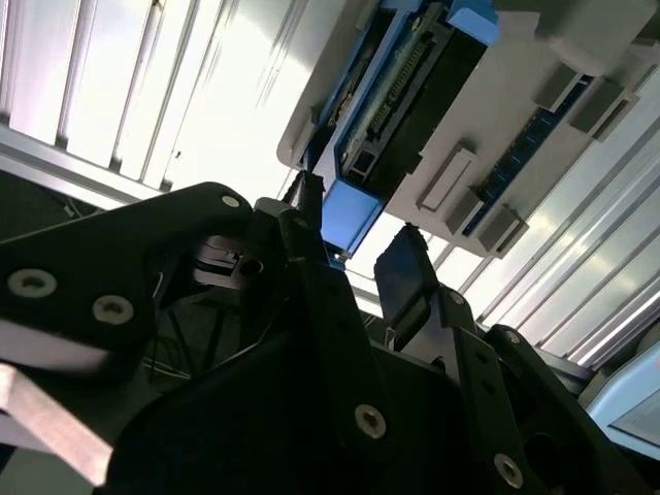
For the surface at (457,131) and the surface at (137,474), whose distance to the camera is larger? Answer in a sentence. The surface at (457,131), it's more distant.
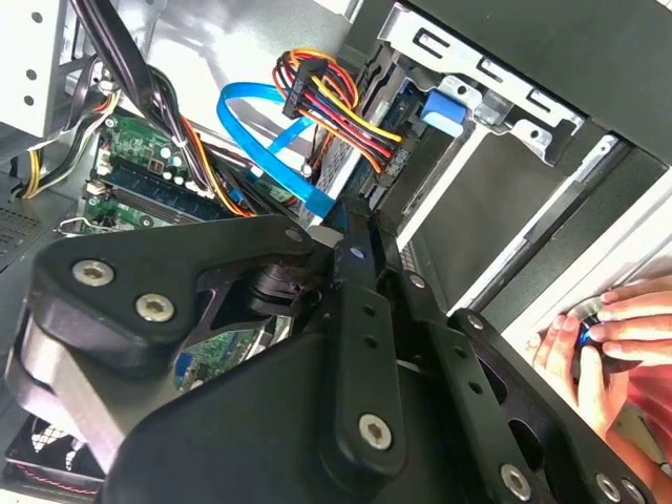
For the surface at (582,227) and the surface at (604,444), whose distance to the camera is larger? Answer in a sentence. The surface at (582,227), it's more distant.
